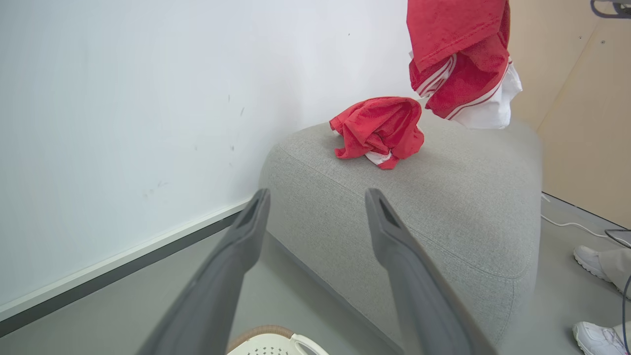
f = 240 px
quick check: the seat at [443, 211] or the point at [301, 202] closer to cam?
the seat at [443, 211]
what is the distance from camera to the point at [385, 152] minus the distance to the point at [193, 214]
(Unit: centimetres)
roughly -16.7 cm
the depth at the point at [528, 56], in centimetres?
roughly 106.3 cm
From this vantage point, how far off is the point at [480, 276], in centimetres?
roughly 32.8 cm
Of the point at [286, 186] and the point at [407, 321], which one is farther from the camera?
the point at [286, 186]
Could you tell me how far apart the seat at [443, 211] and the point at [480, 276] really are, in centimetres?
roughly 10.6 cm
